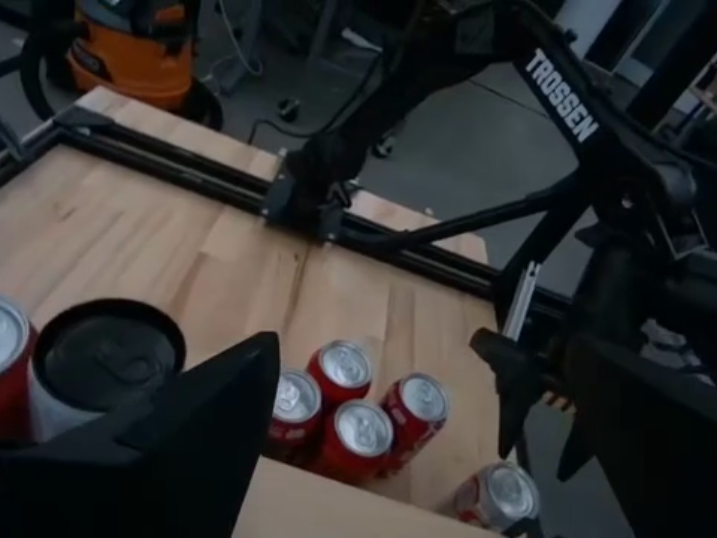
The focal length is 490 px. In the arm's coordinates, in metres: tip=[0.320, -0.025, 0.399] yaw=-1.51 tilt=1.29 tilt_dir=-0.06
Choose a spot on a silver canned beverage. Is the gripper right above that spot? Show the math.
Silver canned beverage: at (495, 505)
Going straight down, the gripper lands: below the picture
Offset right in the picture ≈ 0.212 m
Offset up in the picture ≈ 0.140 m
Picture right, in the arm's axes = (cos(yaw), sin(yaw)) = (cos(-1.51), sin(-1.51)) = (0.061, -0.998)
Picture up, in the arm's axes = (-sin(yaw), cos(yaw)) = (0.998, 0.061)
Move = offset right · picture right + offset up · picture up = 0.212 · (0.061, -0.998) + 0.140 · (0.998, 0.061) = (0.153, -0.203) m
Target = tip + move = (0.320, -0.025) + (0.153, -0.203) = (0.473, -0.228) m
Distance to move = √(0.153² + (-0.203)²) = 0.254 m
Lined up (within 0.02 m)? 0.254 ≥ 0.02, so no
